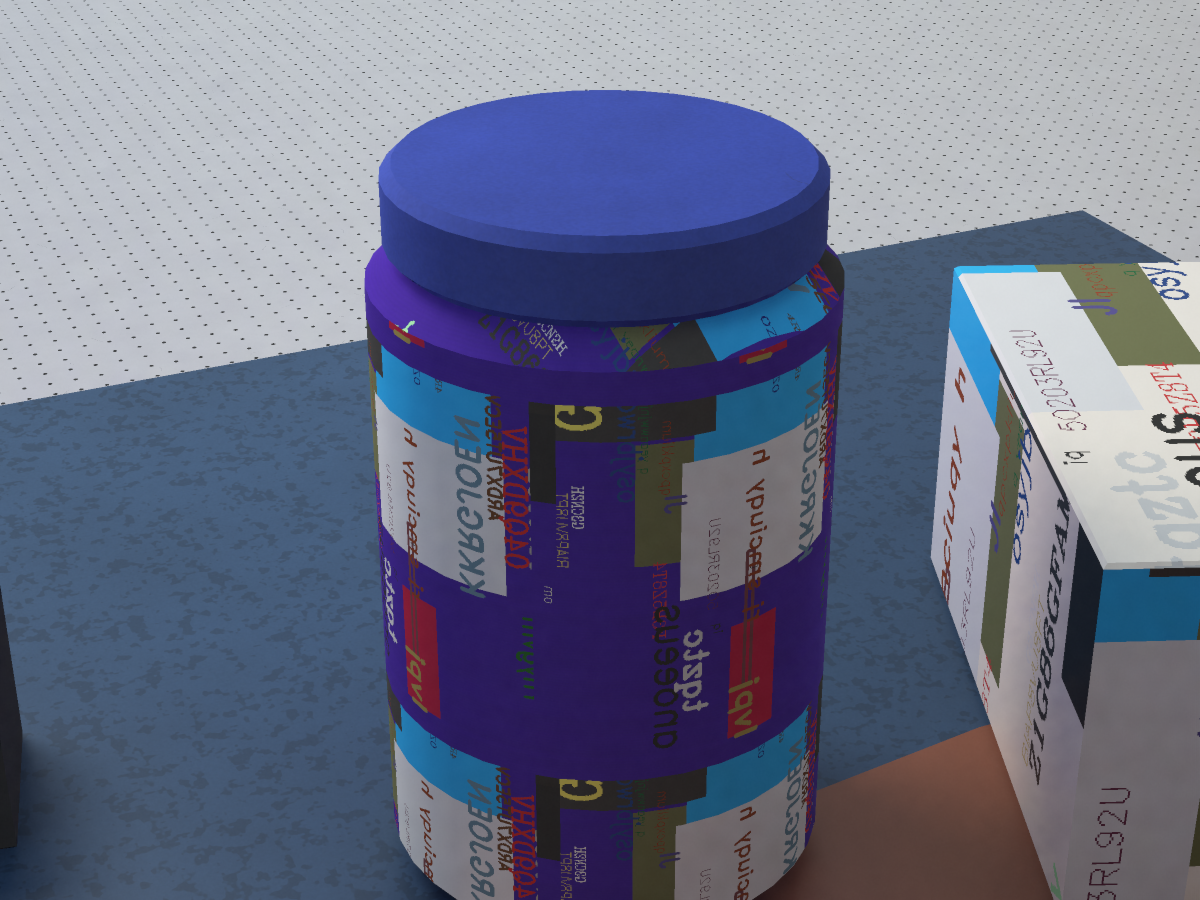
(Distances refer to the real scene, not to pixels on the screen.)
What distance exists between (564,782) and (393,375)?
74mm

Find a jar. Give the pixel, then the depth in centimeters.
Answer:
(604, 492), 33.2 centimeters

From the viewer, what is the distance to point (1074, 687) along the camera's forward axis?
371 millimetres

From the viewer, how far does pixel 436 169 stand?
13.53 inches

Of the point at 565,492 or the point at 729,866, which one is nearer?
the point at 565,492

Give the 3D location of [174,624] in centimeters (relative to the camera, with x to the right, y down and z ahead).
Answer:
(-9.5, 3.9, 47.5)

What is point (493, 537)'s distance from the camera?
13.42 inches

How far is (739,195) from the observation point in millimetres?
333

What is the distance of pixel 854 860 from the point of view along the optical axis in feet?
1.315

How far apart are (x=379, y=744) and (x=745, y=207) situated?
6.25 inches

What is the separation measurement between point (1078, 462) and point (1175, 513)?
2.3 centimetres

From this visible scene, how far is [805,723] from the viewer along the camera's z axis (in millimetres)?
378

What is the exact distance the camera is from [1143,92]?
3.387 meters

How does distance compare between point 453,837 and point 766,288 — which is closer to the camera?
point 766,288

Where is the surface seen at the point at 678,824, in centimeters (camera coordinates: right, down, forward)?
(1.3, 6.4, 36.4)

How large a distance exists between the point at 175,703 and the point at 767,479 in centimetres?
16.4

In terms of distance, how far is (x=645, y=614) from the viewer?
34.3cm
